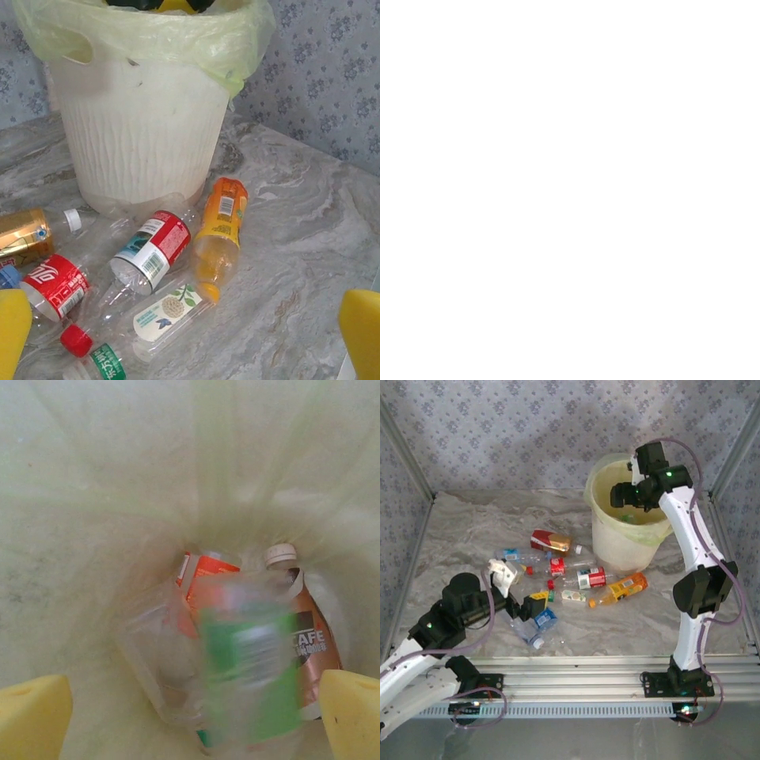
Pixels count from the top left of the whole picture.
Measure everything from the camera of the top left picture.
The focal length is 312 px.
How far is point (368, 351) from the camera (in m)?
0.08
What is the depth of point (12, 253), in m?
0.37
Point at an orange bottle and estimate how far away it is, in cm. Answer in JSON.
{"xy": [220, 222], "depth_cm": 41.9}
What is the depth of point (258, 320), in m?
0.38
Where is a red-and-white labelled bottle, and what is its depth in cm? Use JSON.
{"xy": [152, 247], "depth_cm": 36.9}
